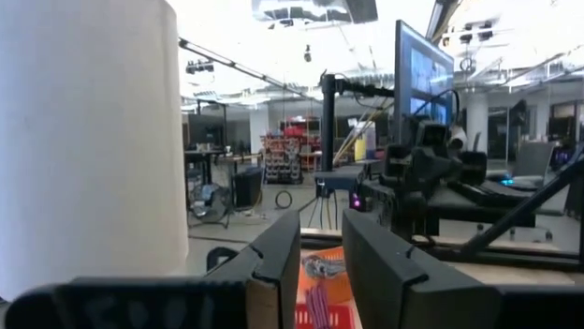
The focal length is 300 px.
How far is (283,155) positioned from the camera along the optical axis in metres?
4.41

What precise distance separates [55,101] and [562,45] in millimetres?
5400

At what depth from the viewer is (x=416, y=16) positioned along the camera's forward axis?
143.70 inches

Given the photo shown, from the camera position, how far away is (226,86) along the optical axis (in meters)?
4.63

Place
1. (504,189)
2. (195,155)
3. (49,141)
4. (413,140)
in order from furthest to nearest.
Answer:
(195,155)
(504,189)
(413,140)
(49,141)

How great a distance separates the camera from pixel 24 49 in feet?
0.69

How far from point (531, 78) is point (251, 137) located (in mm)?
3954

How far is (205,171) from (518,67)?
4.36m

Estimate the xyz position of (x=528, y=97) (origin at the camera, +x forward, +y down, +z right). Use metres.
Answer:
(4.027, -0.906, 3.172)

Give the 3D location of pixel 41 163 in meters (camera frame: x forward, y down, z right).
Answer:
(0.221, -0.001, -0.185)

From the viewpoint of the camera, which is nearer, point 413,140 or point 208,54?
point 413,140

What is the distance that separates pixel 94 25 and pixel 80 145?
0.293 feet

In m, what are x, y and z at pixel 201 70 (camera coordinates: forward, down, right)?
(4.569, -1.411, -1.361)

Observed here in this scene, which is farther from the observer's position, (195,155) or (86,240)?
(195,155)

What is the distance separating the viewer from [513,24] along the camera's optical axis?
3.88 meters

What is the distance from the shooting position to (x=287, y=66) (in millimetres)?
4517

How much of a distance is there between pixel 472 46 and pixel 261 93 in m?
3.03

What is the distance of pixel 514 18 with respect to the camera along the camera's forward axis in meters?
3.81

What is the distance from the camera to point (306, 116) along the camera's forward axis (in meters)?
4.60

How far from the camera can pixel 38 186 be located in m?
0.22

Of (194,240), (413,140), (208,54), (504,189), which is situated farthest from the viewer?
(208,54)

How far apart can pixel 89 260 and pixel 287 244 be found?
0.23 meters

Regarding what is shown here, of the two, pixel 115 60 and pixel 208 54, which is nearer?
pixel 115 60
